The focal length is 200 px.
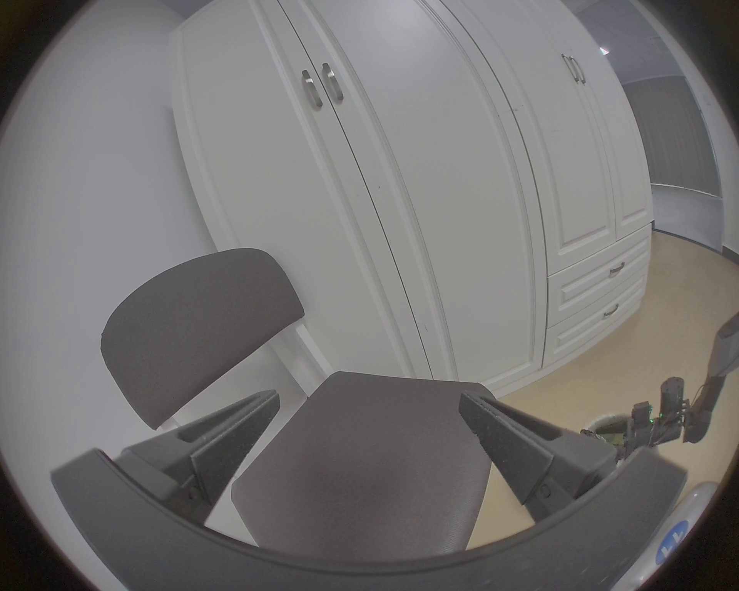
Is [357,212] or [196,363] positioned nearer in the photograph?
[196,363]

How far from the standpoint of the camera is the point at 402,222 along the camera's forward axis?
1.316 ft

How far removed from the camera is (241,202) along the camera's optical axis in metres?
0.38

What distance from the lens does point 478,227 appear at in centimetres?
40.0

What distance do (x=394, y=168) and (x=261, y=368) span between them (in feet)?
2.55

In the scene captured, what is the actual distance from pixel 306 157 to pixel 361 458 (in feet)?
1.80

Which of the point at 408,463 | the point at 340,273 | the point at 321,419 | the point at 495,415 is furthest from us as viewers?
the point at 340,273

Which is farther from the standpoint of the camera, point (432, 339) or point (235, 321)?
point (432, 339)

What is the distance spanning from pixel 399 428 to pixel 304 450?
17.1cm

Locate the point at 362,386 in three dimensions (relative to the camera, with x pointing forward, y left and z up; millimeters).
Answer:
(391, 13, -186)

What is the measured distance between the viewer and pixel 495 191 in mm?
368

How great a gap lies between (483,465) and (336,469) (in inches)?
8.04

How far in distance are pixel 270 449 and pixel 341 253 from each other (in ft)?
1.40

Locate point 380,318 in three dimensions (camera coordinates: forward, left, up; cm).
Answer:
(48.3, -2.7, -5.4)

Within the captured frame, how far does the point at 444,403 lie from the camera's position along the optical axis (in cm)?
28.1

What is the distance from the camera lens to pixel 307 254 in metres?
0.42

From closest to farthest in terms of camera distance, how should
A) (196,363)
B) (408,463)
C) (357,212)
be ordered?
1. (408,463)
2. (196,363)
3. (357,212)

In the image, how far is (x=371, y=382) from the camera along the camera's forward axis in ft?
1.29

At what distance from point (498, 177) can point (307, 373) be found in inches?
27.99

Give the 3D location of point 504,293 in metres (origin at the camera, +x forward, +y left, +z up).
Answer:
(0.457, -0.352, 0.008)

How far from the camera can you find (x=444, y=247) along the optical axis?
41.8cm

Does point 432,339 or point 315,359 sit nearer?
point 315,359

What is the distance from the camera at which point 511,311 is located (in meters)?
0.48
